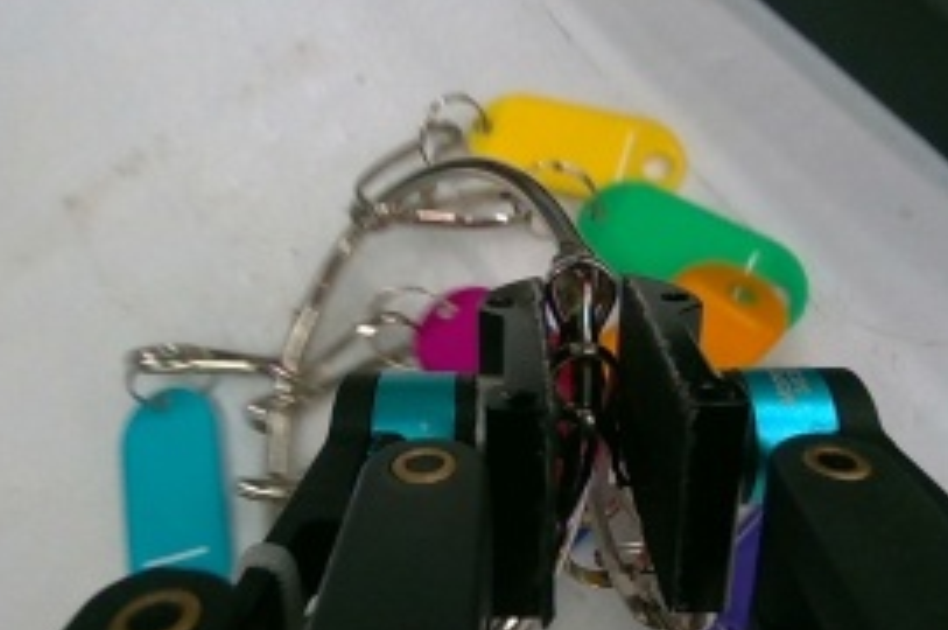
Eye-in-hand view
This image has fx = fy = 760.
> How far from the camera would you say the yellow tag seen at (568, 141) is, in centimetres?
17.0 cm, roughly.
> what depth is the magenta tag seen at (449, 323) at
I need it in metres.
It's roughly 0.150 m from the lens.
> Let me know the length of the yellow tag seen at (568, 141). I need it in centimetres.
That's around 4.8 cm.
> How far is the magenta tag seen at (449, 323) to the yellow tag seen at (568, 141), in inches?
Around 2.0 in, point to point.
